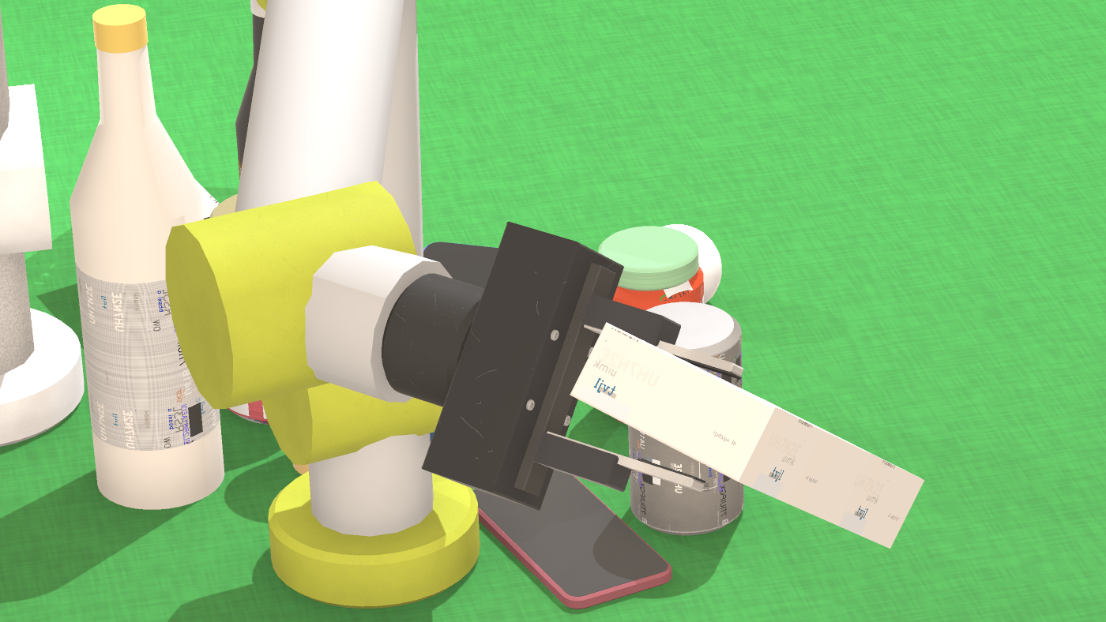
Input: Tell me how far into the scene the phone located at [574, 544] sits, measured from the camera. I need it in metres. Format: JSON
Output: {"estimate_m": 2.35}
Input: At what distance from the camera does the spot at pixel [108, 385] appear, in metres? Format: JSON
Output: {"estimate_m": 2.38}
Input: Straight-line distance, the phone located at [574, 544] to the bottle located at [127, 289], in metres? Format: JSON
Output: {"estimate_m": 0.29}
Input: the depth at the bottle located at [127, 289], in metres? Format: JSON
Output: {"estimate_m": 2.35}
